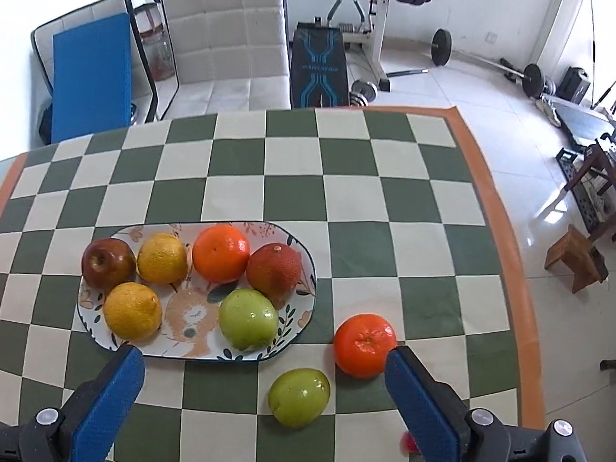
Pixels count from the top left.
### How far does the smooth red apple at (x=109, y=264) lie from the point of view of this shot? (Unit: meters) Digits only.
0.313

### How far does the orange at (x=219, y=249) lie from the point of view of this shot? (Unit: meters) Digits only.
0.318

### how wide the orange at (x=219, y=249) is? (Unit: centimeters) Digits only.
5.9

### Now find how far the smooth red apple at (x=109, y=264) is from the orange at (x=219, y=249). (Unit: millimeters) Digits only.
120

